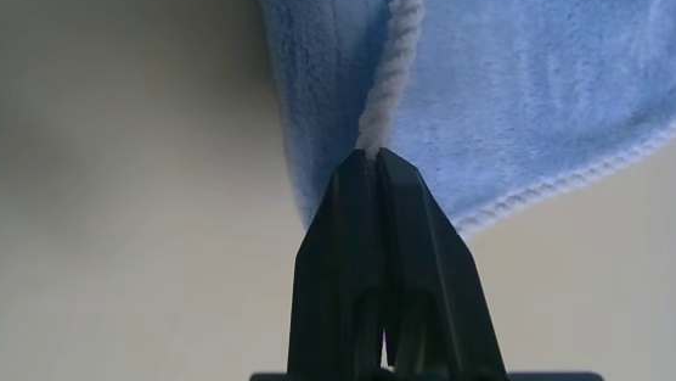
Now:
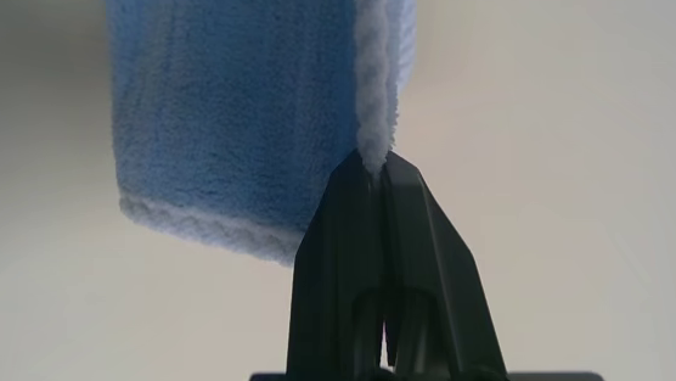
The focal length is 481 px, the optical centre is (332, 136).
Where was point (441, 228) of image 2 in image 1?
on the gripper
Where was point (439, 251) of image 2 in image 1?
on the gripper
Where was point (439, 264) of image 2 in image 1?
on the gripper
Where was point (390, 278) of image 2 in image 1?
on the gripper
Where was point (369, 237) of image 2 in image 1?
on the gripper
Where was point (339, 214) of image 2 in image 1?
on the gripper
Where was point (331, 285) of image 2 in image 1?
on the gripper
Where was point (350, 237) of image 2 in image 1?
on the gripper
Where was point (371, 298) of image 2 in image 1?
on the gripper
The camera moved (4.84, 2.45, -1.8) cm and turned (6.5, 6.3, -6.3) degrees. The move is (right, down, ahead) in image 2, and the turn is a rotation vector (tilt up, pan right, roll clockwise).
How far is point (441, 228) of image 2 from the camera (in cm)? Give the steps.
In image 1: it moves with the camera, so can't triangulate
Depth: about 9.0 cm
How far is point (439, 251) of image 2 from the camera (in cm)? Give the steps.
In image 1: it moves with the camera, so can't triangulate
Depth: about 8.3 cm
